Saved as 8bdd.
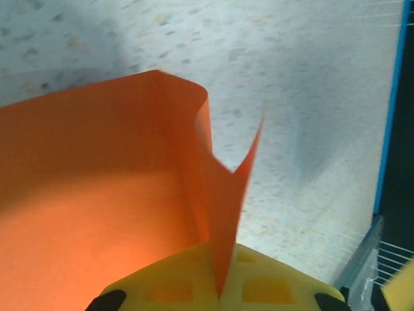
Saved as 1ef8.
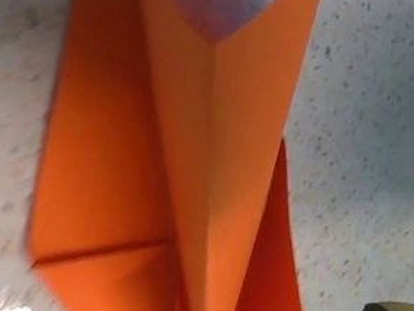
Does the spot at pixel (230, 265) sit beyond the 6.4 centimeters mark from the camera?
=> Yes.
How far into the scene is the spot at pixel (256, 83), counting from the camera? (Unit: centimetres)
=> 10.8
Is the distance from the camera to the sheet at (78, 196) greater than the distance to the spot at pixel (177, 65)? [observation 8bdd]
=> No.
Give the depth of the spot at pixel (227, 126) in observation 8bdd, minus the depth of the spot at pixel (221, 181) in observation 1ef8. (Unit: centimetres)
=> 5.3
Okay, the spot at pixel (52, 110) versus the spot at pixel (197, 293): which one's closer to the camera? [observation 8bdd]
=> spot at pixel (197, 293)
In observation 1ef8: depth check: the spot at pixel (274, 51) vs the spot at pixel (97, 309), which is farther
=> spot at pixel (97, 309)
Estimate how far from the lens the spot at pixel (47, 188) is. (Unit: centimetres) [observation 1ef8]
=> 14.2
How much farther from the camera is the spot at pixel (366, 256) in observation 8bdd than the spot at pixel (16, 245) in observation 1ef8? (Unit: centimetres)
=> 41.8
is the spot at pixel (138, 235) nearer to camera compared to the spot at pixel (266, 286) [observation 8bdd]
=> No.
